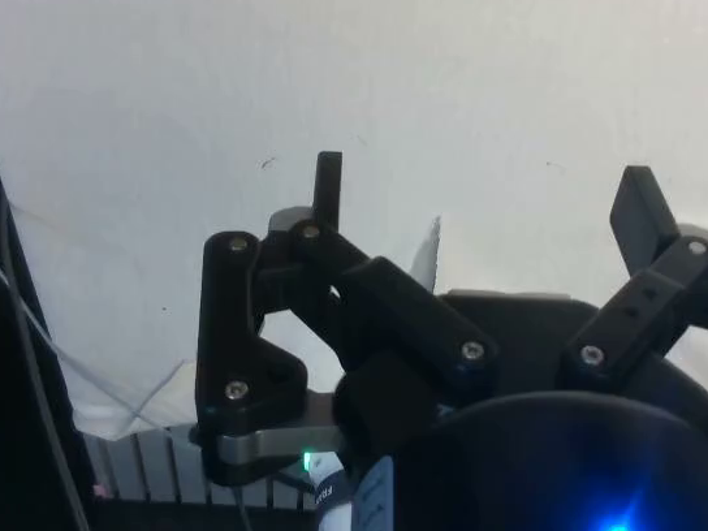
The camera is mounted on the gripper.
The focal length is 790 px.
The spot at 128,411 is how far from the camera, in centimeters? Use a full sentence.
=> The spot at 128,411 sits 89.5cm from the camera.
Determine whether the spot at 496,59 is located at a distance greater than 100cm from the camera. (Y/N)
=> N.
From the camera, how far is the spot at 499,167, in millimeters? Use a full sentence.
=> The estimated depth of the spot at 499,167 from the camera is 643mm.
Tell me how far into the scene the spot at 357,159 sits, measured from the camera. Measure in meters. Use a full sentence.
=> The camera sees the spot at 357,159 at a depth of 0.643m.
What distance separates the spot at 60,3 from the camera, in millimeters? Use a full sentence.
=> Relative to the camera, the spot at 60,3 sits at a depth of 563mm.
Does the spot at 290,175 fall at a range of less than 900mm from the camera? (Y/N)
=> Y.
